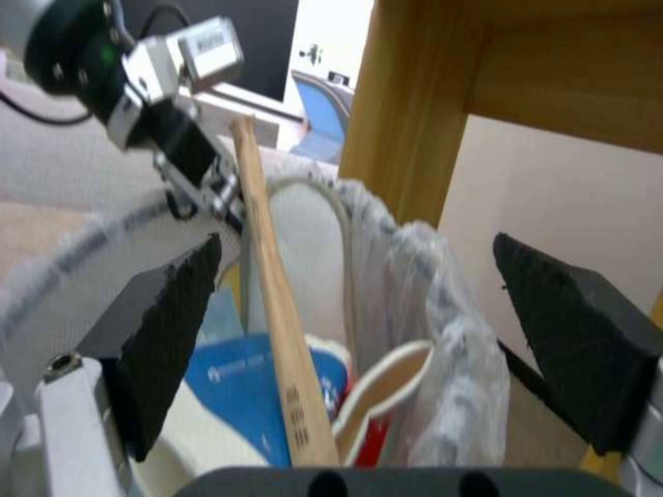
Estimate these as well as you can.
Camera-to-pixel x=502, y=198 range?
(A) 659 mm
(B) 1173 mm
B
What is the distance between the camera and pixel x=505, y=221?
(A) 1175 mm
(B) 190 mm
(C) 640 mm
(D) 349 mm
A
Please determine whether pixel x=543, y=297 is closer to the camera than pixel x=647, y=248.
(A) Yes
(B) No
A
What's the range from the camera to pixel x=628, y=222?
(A) 1887 mm
(B) 3554 mm
(C) 532 mm
(D) 1002 mm
D
From where this photo was taken, how far away is pixel x=603, y=353?
(A) 42 mm
(B) 80 mm
(C) 154 mm
(D) 22 mm
B
